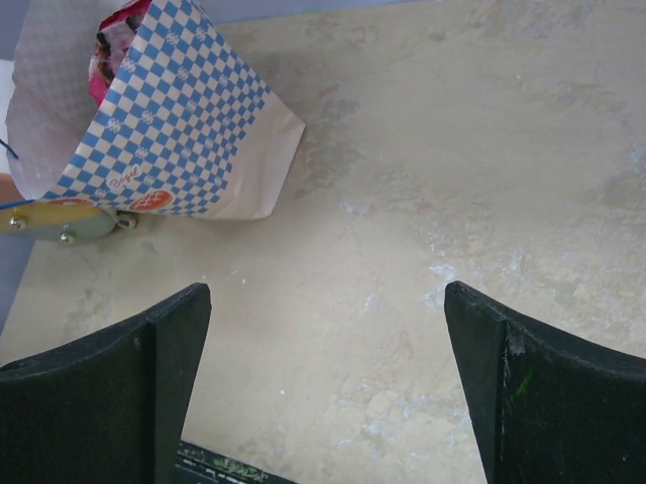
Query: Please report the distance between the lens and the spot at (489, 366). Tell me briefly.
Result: About 10.9 cm from the camera.
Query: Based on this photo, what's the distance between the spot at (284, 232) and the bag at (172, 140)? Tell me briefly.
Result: 20.5 cm
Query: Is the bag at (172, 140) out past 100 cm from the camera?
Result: No
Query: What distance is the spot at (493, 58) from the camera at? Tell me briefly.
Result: Roughly 53.8 cm from the viewpoint.
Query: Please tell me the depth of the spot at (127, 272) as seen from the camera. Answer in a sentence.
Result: That's 65.5 cm.
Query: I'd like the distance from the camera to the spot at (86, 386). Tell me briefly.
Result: Roughly 7.4 cm from the viewpoint.
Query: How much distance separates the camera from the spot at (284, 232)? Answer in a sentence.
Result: It's about 57.5 cm away.
